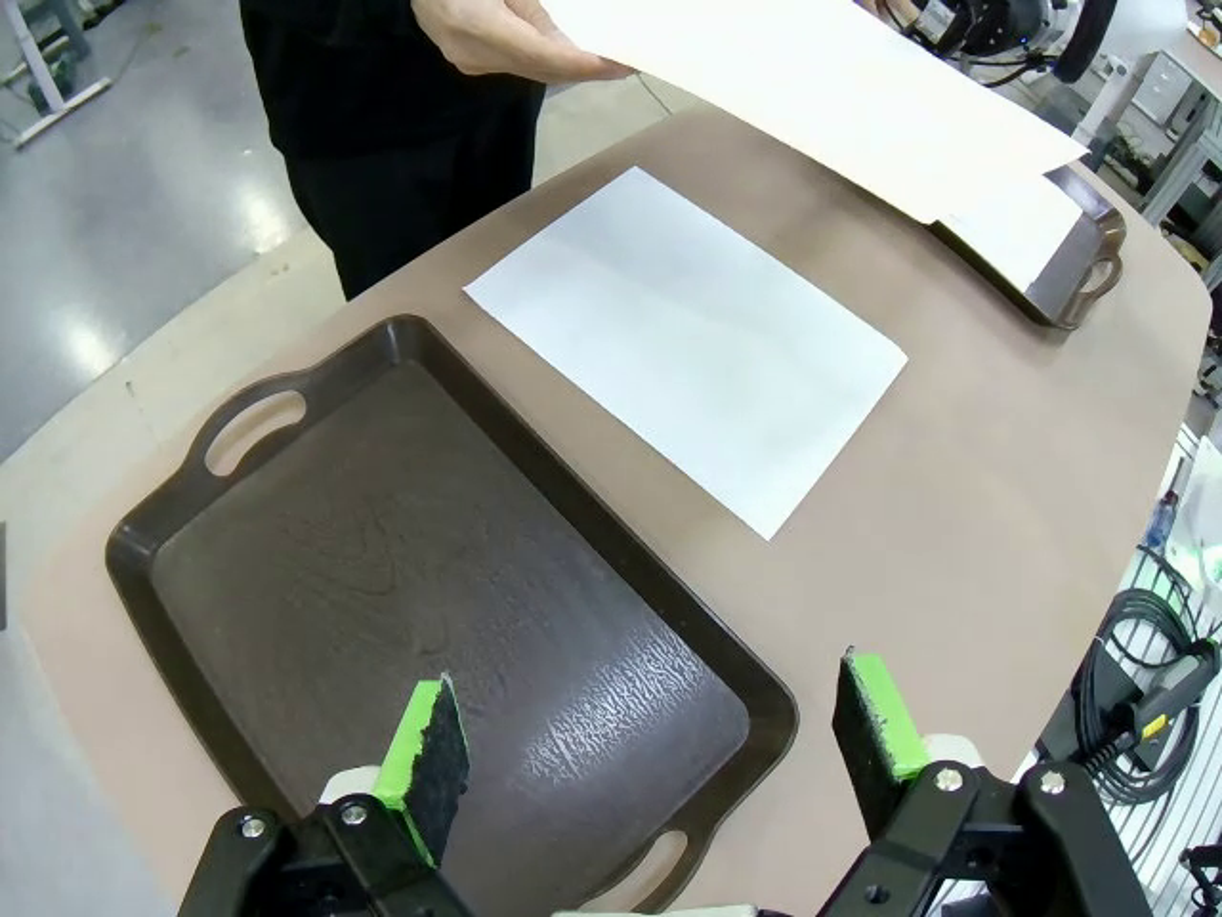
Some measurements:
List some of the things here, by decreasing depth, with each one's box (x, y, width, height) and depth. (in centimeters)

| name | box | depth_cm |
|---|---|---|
| dark brown tray | [932, 166, 195, 165] | 59.9 |
| black coiled cable | [1077, 588, 122, 218] | 52.7 |
| dark brown tray | [107, 317, 689, 600] | 43.1 |

